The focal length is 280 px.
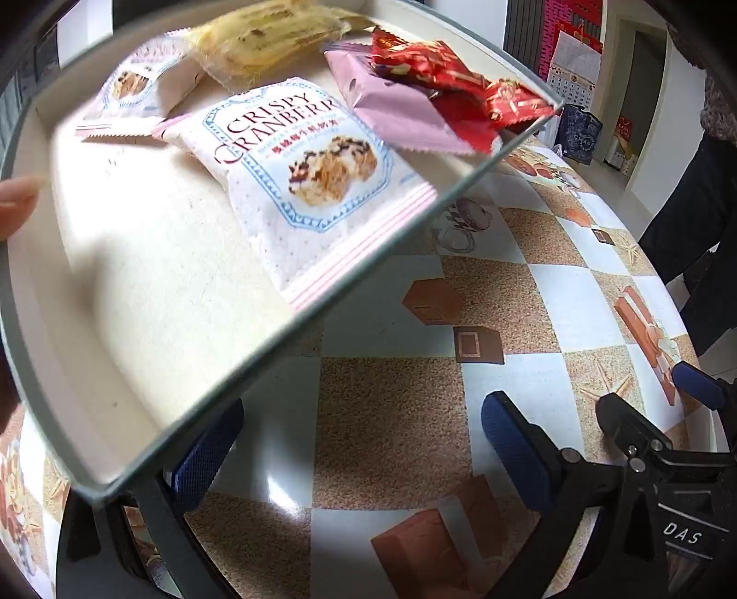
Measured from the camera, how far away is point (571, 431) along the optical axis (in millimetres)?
89

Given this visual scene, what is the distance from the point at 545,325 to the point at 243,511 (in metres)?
0.15

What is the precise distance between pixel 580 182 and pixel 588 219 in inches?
3.67

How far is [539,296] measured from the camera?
0.13 m

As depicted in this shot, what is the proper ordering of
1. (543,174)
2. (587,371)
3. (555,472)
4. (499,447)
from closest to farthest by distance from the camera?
(555,472), (499,447), (587,371), (543,174)

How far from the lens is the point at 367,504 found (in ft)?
0.26

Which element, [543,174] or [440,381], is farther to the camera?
[543,174]

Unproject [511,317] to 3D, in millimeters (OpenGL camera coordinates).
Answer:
(73, -2, -124)

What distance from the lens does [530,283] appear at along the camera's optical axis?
137mm

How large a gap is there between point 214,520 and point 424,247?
0.536 ft

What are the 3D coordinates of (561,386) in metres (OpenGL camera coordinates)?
(0.090, -0.033, -0.102)

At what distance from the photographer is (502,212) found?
0.18m

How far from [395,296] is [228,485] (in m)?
0.11

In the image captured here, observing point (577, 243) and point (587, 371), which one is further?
point (577, 243)

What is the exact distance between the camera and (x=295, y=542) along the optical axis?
0.07 m

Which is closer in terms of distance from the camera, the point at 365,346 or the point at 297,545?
the point at 297,545

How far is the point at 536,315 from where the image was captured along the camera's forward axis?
0.409ft

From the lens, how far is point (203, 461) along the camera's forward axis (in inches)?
2.58

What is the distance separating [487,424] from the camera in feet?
0.29

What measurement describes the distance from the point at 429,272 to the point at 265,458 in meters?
0.11

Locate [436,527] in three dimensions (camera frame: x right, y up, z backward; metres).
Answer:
(0.025, -0.073, -0.074)

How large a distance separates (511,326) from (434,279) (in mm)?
45

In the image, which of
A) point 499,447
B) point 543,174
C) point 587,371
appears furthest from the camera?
point 543,174
